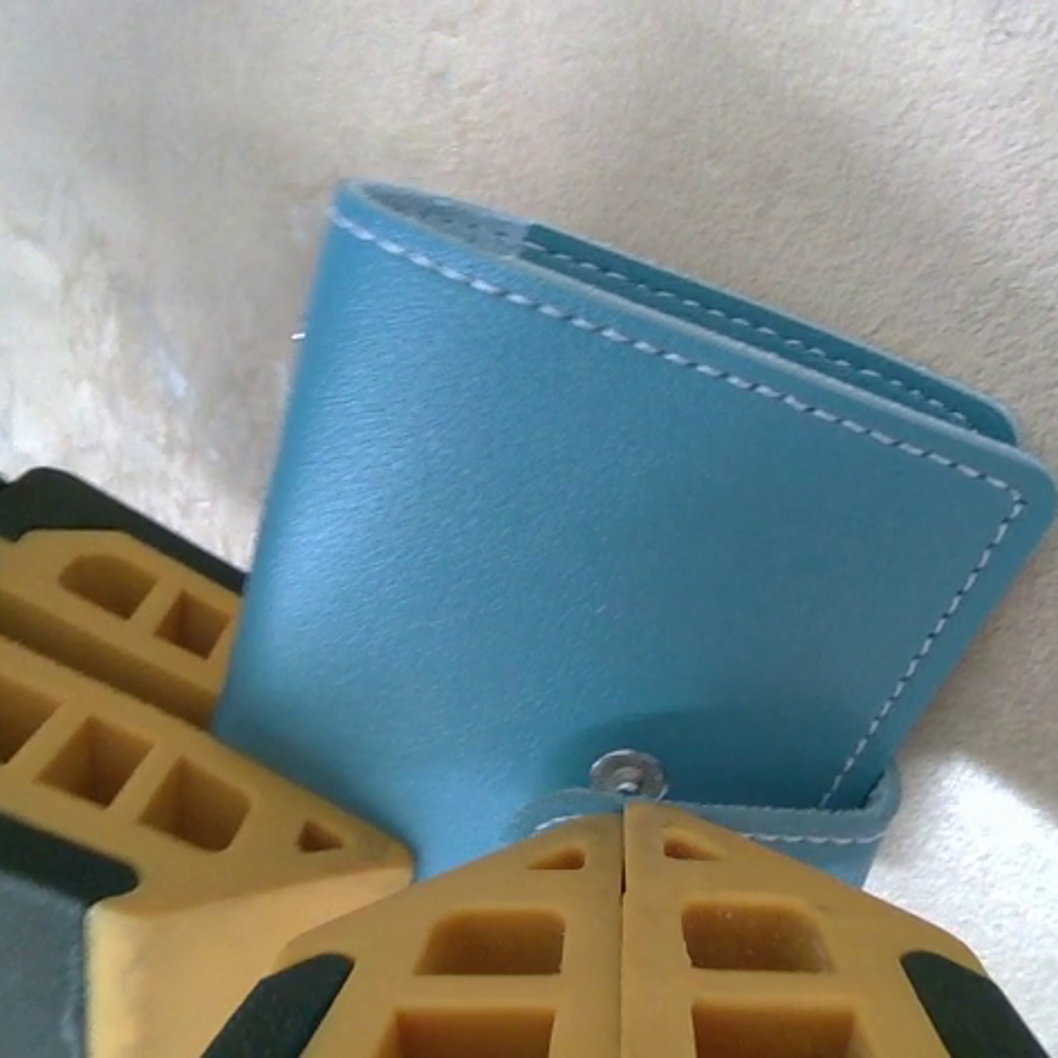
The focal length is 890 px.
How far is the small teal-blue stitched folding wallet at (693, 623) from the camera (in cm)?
9.4
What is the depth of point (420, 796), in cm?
10.6
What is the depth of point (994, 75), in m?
0.085
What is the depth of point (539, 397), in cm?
8.2
